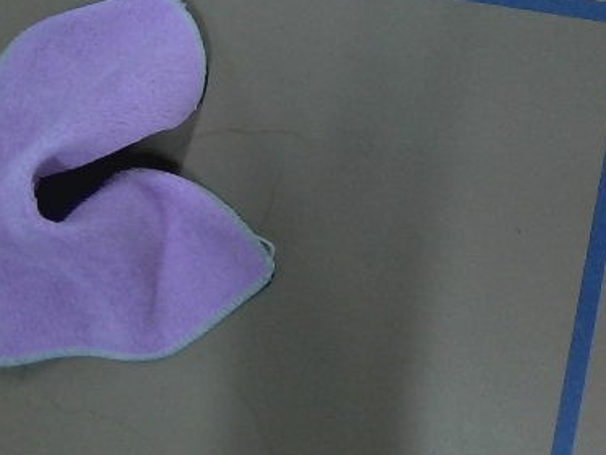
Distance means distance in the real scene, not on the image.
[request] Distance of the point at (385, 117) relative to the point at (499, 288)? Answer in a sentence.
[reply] A straight line from the point at (499, 288) to the point at (385, 117) would be 10.6 cm long.
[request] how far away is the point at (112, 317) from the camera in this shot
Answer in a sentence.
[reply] The depth at the point at (112, 317) is 40.1 cm.
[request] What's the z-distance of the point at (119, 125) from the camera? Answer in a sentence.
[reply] The point at (119, 125) sits 36.4 cm from the camera.
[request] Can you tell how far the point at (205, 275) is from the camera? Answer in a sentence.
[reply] The distance from the camera to the point at (205, 275) is 40.4 cm.
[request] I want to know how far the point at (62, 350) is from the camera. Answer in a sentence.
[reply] Seen from the camera, the point at (62, 350) lies at a depth of 41.8 cm.
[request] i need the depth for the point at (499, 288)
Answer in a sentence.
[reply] Measured from the camera, the point at (499, 288) is 37.6 cm away.
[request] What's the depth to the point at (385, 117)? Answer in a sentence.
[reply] Relative to the camera, the point at (385, 117) sits at a depth of 38.7 cm.
